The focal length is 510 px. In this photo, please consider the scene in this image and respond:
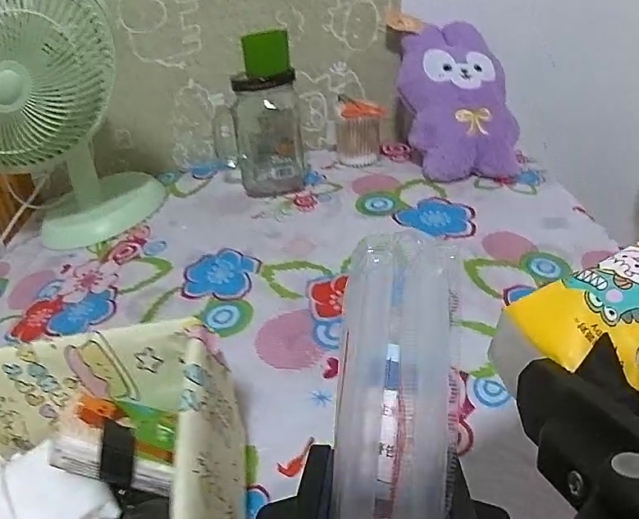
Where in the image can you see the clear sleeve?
(390,414)

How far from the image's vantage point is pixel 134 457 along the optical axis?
0.698 ft

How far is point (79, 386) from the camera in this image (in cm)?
25.1

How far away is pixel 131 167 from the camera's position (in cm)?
69.8

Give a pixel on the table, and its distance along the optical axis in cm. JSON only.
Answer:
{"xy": [290, 250], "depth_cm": 47.8}

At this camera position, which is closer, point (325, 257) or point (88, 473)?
point (88, 473)

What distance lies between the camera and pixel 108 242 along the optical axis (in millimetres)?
546

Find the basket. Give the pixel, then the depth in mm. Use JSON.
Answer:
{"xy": [200, 414], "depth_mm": 199}

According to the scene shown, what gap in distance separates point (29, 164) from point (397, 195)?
40.6 cm

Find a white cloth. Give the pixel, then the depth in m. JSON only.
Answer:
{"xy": [40, 516], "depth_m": 0.194}

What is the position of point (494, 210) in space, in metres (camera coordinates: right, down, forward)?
(0.184, -0.056, 0.516)

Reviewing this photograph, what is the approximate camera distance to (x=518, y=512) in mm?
232

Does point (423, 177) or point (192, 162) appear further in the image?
point (192, 162)

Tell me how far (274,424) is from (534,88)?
62.0 cm

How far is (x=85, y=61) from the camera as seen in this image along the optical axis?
423mm

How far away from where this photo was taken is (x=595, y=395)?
8.4cm

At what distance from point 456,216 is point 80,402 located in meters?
0.401

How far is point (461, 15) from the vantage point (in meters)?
0.617

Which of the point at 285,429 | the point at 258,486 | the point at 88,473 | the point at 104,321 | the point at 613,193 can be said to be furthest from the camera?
the point at 613,193

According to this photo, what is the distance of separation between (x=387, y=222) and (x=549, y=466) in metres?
0.435

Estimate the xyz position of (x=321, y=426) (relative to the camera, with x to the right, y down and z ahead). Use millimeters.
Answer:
(0, 103, 300)
